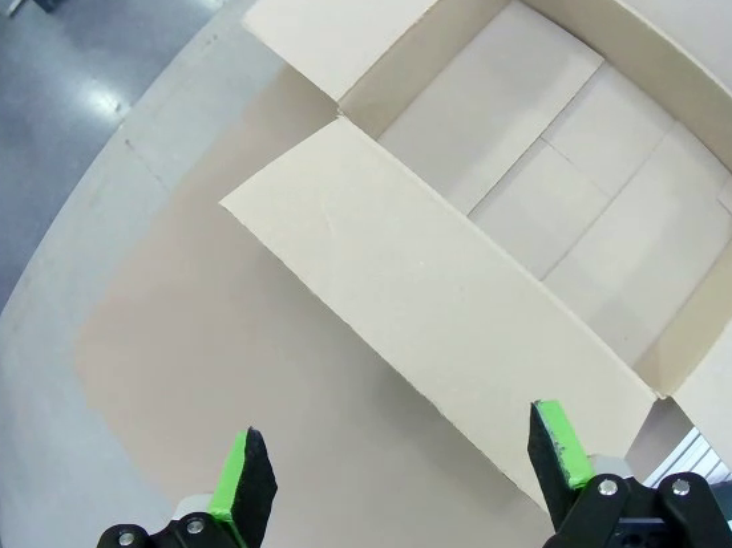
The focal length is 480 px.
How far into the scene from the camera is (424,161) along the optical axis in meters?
0.468

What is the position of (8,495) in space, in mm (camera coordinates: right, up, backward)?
(-1721, -1059, -1670)

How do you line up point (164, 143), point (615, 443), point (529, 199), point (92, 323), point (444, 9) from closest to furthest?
point (615, 443) → point (444, 9) → point (529, 199) → point (92, 323) → point (164, 143)

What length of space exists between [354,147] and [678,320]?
33.8 cm

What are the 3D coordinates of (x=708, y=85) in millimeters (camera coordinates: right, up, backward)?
(309, 172, -331)

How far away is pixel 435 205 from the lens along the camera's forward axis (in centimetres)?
36.3

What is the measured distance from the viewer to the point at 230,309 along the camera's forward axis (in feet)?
1.660

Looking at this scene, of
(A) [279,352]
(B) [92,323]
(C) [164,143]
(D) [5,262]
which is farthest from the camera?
(D) [5,262]

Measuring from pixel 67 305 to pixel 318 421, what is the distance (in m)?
1.616

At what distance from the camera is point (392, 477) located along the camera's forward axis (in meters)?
0.453

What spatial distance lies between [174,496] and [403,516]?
0.906ft

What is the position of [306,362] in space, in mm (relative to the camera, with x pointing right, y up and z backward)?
(-61, -91, -482)

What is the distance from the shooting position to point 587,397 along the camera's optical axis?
309mm

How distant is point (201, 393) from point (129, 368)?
10.9 centimetres

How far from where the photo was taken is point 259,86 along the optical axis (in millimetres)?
1521

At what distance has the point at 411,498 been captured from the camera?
44.7 cm

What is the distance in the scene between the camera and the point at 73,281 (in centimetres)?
163.6

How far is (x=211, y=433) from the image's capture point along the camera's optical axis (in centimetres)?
50.0

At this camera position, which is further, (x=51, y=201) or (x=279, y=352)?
(x=51, y=201)

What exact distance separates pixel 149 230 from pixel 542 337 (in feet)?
1.488

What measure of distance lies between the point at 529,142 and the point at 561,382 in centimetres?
24.8

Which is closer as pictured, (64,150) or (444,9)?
(444,9)

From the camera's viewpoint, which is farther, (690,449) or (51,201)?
(51,201)
